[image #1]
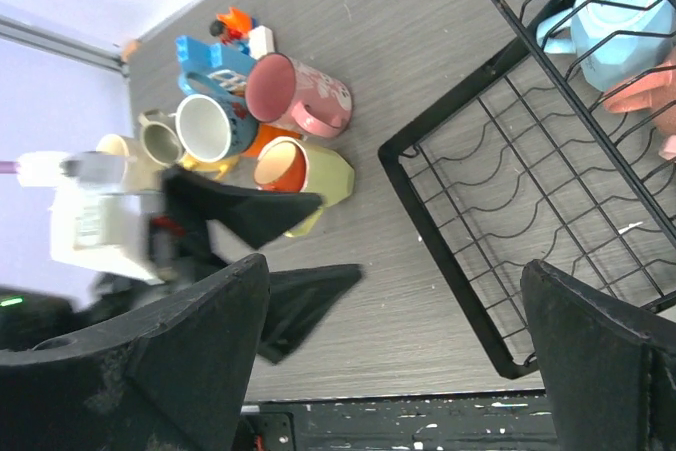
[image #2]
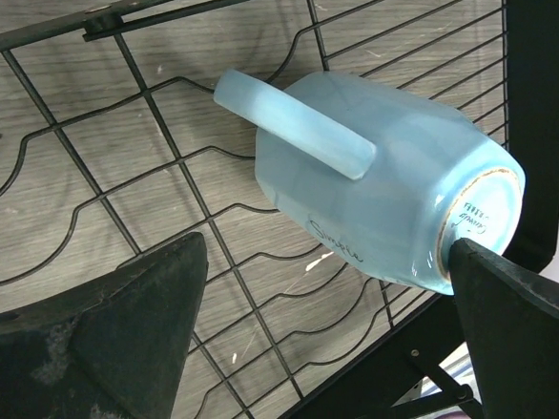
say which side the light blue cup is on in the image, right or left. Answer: Right
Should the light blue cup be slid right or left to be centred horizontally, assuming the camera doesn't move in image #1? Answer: Left
